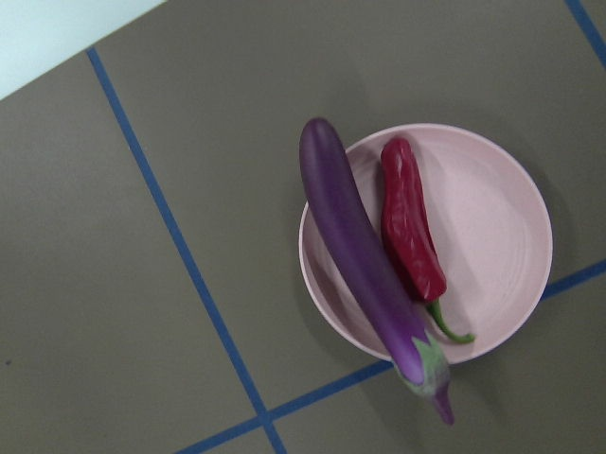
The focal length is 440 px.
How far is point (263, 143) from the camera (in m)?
0.403
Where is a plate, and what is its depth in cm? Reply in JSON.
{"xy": [487, 212], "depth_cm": 37.6}
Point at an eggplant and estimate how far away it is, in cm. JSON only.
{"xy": [354, 246], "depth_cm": 35.5}
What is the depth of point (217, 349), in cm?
40.5
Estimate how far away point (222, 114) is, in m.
0.409
